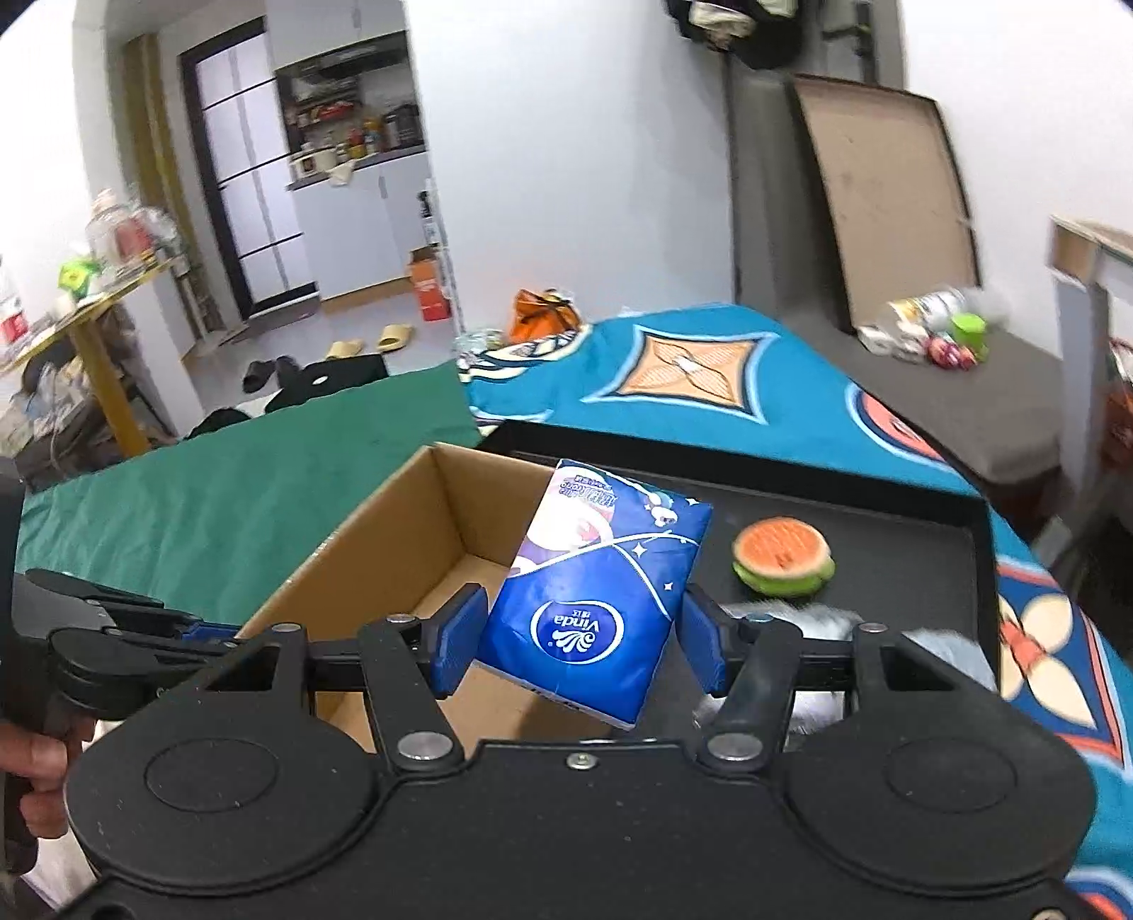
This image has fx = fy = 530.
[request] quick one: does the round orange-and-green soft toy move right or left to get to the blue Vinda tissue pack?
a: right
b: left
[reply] b
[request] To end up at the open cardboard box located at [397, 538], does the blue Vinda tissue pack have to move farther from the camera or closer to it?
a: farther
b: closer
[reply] a
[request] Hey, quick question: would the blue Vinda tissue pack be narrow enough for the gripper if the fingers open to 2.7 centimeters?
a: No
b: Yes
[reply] a
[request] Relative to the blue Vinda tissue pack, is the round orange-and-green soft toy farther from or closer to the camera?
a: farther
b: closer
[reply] a
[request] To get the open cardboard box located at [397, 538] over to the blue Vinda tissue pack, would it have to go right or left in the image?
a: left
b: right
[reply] b
